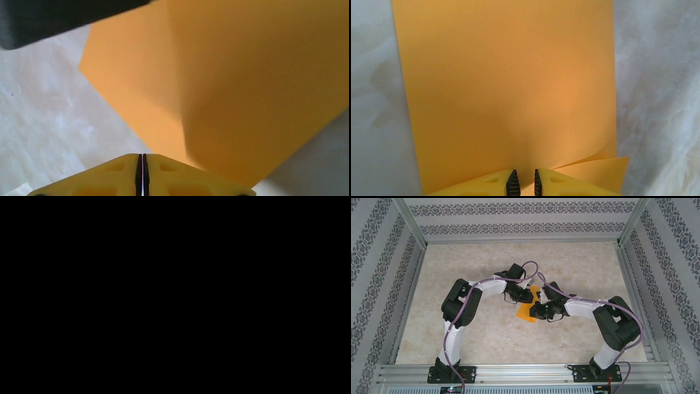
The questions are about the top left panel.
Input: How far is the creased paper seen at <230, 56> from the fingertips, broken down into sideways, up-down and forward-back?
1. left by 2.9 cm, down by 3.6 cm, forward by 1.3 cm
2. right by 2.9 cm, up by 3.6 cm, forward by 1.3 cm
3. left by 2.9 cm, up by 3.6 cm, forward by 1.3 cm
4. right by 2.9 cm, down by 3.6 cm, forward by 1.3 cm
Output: 2
